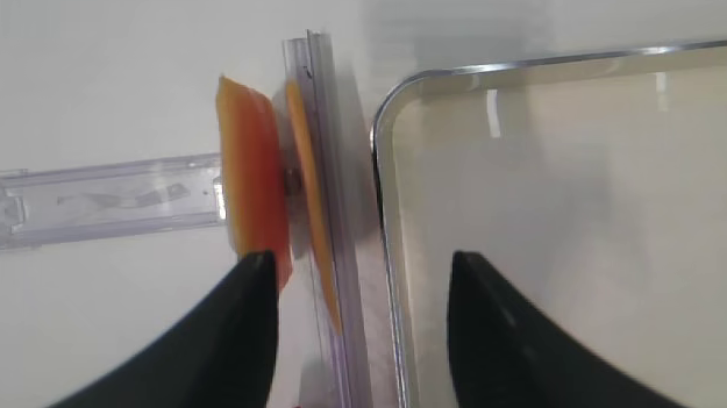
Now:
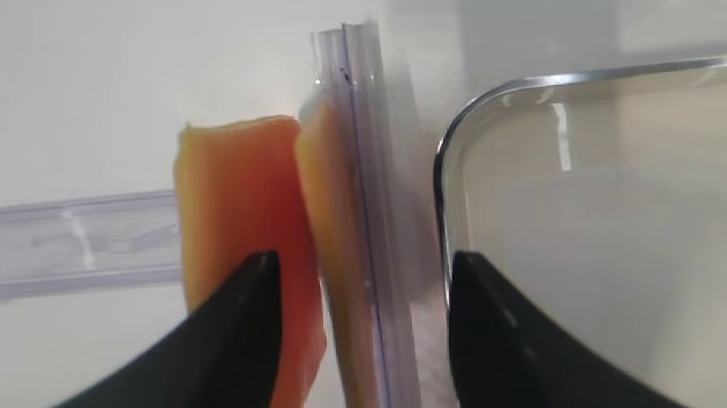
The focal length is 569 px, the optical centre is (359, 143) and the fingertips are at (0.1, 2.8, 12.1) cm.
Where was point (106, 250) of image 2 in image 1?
[117, 206]
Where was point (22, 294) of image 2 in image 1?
[45, 243]
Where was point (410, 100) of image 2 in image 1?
[353, 91]
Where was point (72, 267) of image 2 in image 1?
[89, 221]
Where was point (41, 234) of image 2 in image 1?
[64, 193]
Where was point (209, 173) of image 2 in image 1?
[236, 119]
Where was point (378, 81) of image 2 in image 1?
[331, 77]
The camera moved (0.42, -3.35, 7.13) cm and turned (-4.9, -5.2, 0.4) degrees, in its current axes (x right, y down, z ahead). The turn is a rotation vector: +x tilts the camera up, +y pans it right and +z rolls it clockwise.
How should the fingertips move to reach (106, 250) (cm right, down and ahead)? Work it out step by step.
Same point in image 1: (117, 206)
Lens distortion: small
Without the rotation = (117, 206) rotated by (4.9, 5.2, -0.4) degrees = (177, 157)
Parallax in y = 157 - 250 = -93 px
Pixels from centre = 157 - 143 = 14 px
Depth = (focal length · move down - pixels from centre · move ahead) / parallax = (569 · (-3.35) - 14 · 7.13) / (-93) = (-1906.15 - 99.82) / (-93) = -2005.97 / (-93) = 21.6 cm
Right of the camera = (x - centre x) · depth / focal length = (106 - 359) · 21.6 / 569 = -9.6 cm
Down from the camera = (y - centre y) · depth / focal length = (250 - 143) · 21.6 / 569 = 4.1 cm
Offset = (right, down, depth) - fingertips = (-9.6, 4.1, 21.6) - (0.1, 2.8, 12.1) = (-9.7, 1.3, 9.5) cm
Between the fingers? no
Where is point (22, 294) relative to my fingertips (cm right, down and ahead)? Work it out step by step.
Same point in image 1: (45, 243)
Lens distortion: small
Without the rotation = (45, 243) rotated by (4.9, 5.2, -0.4) degrees = (113, 192)
Parallax in y = 192 - 294 = -102 px
Pixels from centre = 192 - 143 = 49 px
Depth = (focal length · move down - pixels from centre · move ahead) / parallax = (569 · (-3.35) - 49 · 7.13) / (-102) = (-1906.15 - 349.37) / (-102) = -2255.52 / (-102) = 22.1 cm
Right of the camera ≈ -12.9 cm
Down from the camera ≈ 5.8 cm
Offset = (right, down, depth) - fingertips = (-12.9, 5.8, 22.1) - (0.1, 2.8, 12.1) = (-13.0, 3.0, 10.0) cm
Between the fingers? no
